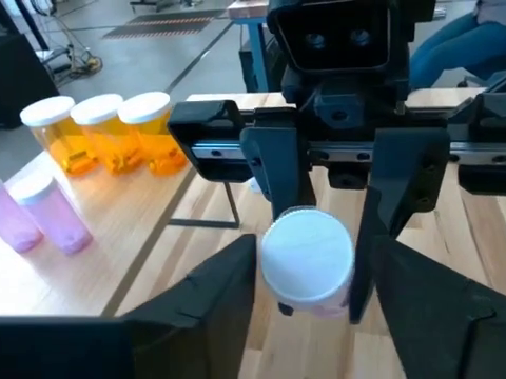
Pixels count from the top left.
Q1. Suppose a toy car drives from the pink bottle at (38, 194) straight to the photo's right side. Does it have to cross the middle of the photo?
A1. yes

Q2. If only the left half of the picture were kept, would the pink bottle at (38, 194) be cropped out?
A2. no

